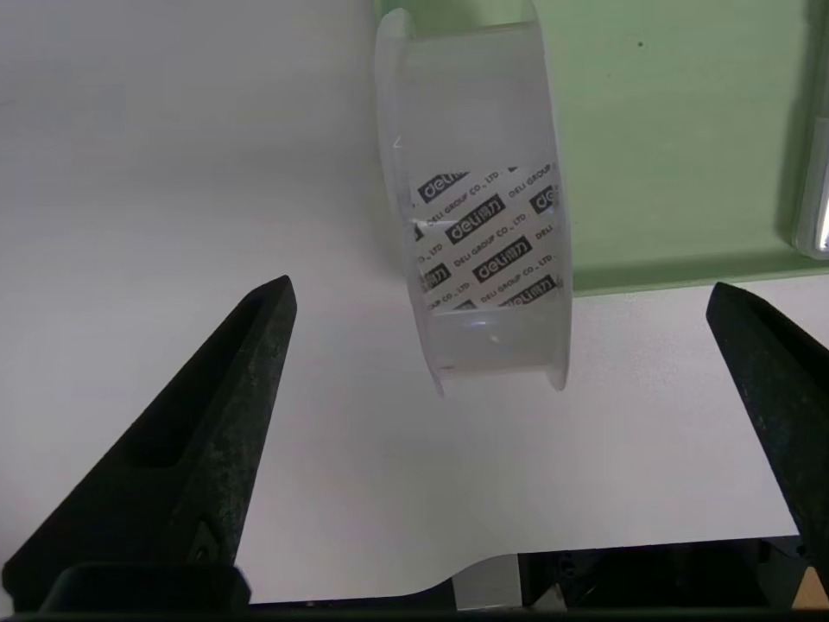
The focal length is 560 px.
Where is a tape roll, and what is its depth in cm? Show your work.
Pixel: (463, 87)
Edges: (394, 211), (561, 187)
Apparent size = sqrt((561 - 394)^2 + (211 - 187)^2) = 169 px
Real size ≈ 3.5 cm
Depth = focal length * real size / apparent size = 560 * 3.5 / 169 = 11.6 cm
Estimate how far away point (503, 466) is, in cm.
26.0
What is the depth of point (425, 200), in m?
0.115
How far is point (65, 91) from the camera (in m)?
0.202
